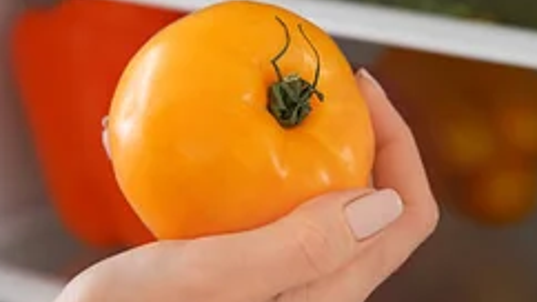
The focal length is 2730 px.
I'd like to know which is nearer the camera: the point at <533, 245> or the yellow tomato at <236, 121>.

The yellow tomato at <236, 121>

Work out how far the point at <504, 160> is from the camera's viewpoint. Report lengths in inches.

~61.2 inches

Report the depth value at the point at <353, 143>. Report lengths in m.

~1.063 meters

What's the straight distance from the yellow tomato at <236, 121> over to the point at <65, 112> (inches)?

~20.1 inches

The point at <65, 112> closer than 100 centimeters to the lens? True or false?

False

